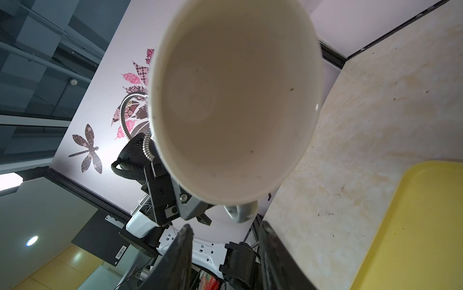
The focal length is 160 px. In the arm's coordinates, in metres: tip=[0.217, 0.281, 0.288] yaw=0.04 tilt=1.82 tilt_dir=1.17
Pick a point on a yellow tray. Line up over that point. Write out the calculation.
Yellow tray: at (413, 258)
Spot straight below the gripper: below the image
Error right in the image: about 0.052 m
Error up in the image: about 0.132 m
Image right, in the arm's axes = (cos(yaw), sin(yaw)) = (cos(0.04), sin(0.04)) = (0.999, 0.040)
Image up, in the arm's axes = (-sin(yaw), cos(yaw)) = (-0.040, 0.999)
Move = error right * image right + error up * image up = 0.052 * (0.999, 0.040) + 0.132 * (-0.040, 0.999) = (0.047, 0.134) m
New position = tip + move = (0.217, 0.281) + (0.047, 0.134) = (0.264, 0.415) m
Length of the move = sqrt(0.047^2 + 0.134^2) = 0.142 m
Lined up to begin with (within 0.02 m)? 0.142 >= 0.02, so no
